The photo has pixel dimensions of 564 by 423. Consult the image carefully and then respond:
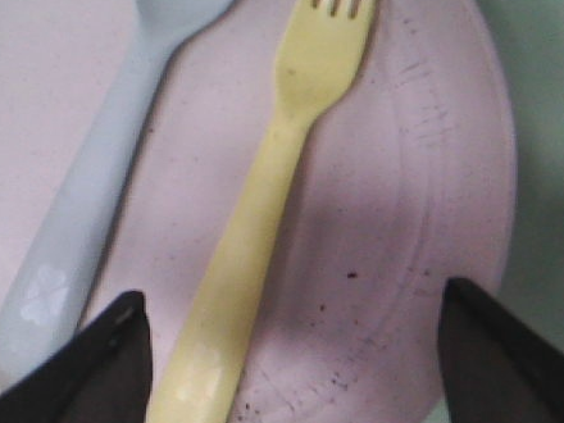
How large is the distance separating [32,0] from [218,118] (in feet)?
0.220

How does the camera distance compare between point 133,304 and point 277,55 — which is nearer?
point 133,304

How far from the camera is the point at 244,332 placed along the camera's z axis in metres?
0.184

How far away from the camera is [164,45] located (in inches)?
7.24

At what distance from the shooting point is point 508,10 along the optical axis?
196 mm

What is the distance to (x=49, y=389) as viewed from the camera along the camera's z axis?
8.3 cm

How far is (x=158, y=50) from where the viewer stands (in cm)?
18.4

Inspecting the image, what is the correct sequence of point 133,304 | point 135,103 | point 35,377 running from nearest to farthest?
point 35,377
point 133,304
point 135,103

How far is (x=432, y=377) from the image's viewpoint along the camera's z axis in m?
0.174

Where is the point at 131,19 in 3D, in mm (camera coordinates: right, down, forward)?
(-46, -59, 191)

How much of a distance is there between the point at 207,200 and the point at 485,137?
8.4 cm

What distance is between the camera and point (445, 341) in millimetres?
113

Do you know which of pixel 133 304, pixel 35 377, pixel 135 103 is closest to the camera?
pixel 35 377

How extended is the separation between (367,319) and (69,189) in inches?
3.76

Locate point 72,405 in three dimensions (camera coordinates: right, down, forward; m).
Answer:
(-0.025, 0.023, 0.080)

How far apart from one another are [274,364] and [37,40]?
0.401 ft

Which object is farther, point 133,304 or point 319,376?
point 319,376

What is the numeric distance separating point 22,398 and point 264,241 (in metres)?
0.107

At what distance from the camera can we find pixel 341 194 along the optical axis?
7.64 inches

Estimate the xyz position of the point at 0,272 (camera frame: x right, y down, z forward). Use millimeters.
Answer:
(-83, 18, 192)

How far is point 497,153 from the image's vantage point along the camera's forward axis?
0.172m

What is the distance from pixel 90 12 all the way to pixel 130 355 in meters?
0.129

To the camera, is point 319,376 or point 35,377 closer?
point 35,377
